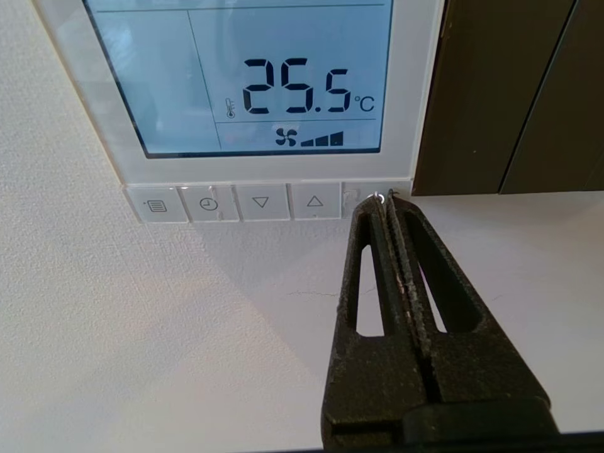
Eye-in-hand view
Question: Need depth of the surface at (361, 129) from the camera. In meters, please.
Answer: 0.101

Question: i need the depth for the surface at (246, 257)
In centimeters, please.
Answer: 16.9

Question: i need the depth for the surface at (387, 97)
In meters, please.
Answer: 0.095

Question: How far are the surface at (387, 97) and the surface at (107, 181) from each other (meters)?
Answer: 0.102

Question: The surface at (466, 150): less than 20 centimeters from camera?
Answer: yes

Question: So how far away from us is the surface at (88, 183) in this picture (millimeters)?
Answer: 146

